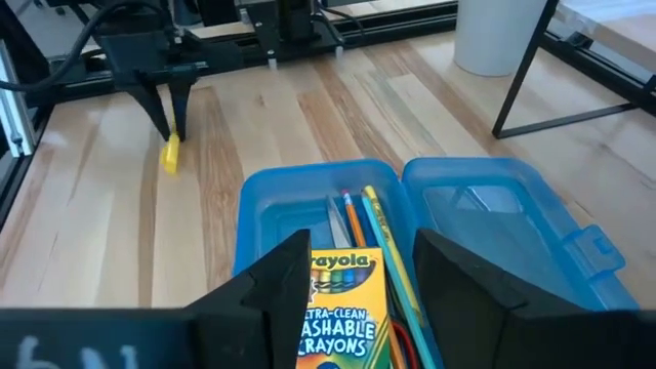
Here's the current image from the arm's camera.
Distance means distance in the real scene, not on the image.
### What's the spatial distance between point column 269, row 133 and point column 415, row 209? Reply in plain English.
It comes to 20.0 centimetres.

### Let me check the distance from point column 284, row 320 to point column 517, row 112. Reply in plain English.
My estimate is 44.4 centimetres.

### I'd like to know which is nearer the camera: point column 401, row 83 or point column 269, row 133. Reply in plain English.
Point column 269, row 133.

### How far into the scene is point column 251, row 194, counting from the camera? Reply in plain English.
It's about 30.5 centimetres away.

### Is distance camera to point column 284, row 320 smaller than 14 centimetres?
yes

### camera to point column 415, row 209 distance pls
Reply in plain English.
It's roughly 30.2 centimetres from the lens.

